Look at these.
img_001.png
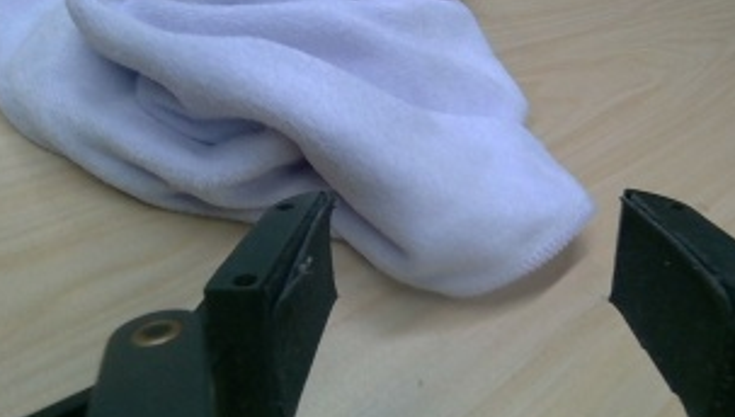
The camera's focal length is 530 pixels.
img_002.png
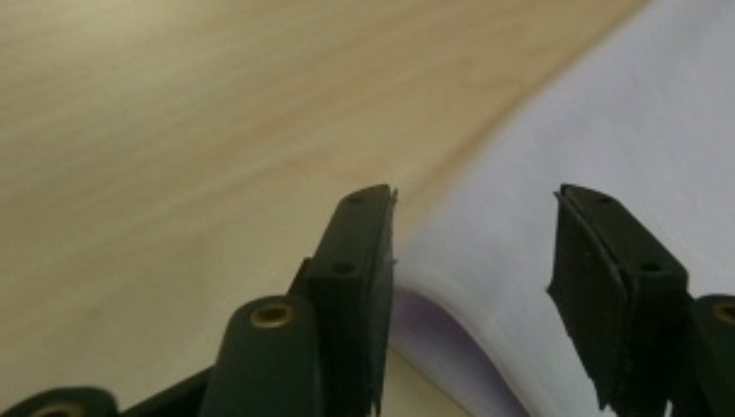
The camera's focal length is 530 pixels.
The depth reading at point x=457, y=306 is 13.9 centimeters.
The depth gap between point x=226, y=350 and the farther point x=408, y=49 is 14.4 centimeters.
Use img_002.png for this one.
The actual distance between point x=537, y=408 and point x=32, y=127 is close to 16.5 centimeters.
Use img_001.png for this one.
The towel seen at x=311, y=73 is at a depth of 18.4 centimeters.
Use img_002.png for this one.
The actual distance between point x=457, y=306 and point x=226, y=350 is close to 8.5 centimeters.
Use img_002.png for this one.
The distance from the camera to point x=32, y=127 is 16.5 centimeters.
